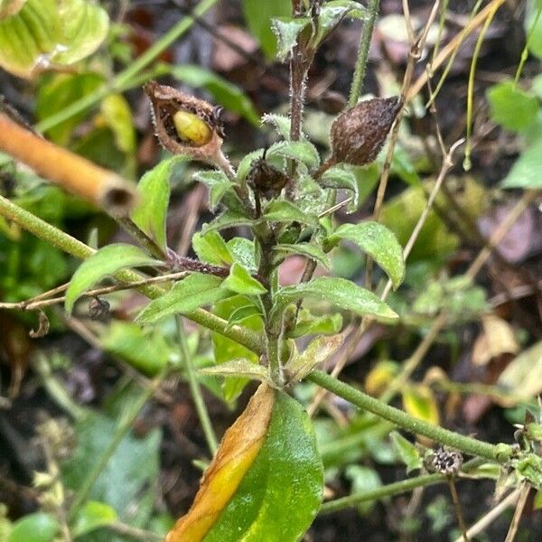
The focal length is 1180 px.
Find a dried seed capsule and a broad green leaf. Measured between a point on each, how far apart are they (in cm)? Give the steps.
Dried seed capsule: at (363, 130), depth ≈ 17.7 cm
Broad green leaf: at (119, 467), depth ≈ 35.7 cm
Gap in the image plane ≈ 10.0 cm
Depth gap = 35.7 − 17.7 = 18.0 cm
Distance = √(gap in the image plane² + depth gap²) = √(10.0² + 18.0²) = 20.6 cm
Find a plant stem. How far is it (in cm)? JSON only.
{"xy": [408, 419], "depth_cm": 20.1}
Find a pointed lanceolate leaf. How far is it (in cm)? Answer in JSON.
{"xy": [258, 478], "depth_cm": 19.6}
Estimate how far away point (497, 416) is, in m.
0.354
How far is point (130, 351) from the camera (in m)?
0.330
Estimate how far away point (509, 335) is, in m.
0.359
